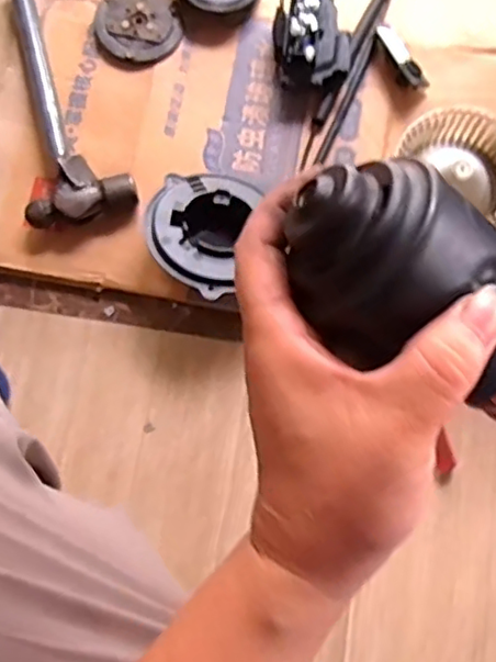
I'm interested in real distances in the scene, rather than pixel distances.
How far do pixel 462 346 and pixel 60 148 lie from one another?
2.143ft

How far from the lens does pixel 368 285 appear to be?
224 mm

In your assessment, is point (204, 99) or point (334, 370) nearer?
point (334, 370)

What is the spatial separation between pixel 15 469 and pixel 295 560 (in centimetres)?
18.8

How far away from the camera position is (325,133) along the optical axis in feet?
2.582

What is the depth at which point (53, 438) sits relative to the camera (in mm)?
750

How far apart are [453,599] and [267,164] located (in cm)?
52.4

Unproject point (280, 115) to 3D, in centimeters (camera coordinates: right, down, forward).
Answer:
(3.9, -25.9, 79.4)

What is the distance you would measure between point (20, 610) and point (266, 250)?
0.189m

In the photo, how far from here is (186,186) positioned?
2.394 ft

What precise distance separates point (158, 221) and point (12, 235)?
0.592ft

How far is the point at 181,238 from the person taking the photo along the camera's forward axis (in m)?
0.694

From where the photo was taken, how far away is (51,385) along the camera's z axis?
2.496 feet

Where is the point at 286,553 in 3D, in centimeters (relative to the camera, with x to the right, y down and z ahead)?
(1.3, 7.5, 23.2)

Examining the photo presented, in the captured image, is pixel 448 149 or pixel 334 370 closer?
pixel 334 370

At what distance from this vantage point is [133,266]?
2.502ft

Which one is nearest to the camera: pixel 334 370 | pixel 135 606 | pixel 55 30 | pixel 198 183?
pixel 334 370

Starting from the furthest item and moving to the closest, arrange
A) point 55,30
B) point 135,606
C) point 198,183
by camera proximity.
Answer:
point 55,30 > point 198,183 > point 135,606

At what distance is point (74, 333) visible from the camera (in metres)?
0.770

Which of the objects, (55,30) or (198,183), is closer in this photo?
(198,183)

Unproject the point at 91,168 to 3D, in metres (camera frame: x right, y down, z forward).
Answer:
(-0.178, -0.186, 0.766)

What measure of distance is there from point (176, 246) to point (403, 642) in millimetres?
474

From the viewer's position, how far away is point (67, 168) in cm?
74.0
